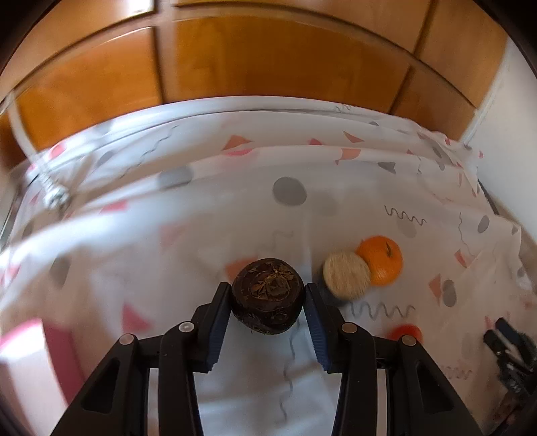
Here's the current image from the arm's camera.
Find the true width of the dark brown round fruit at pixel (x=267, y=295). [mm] Around 40 mm
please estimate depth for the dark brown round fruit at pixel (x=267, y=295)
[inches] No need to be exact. Around 4 in
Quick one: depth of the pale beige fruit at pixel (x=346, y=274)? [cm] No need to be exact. Around 12 cm
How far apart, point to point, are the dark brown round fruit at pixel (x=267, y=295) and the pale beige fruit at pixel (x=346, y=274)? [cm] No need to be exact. Around 5 cm
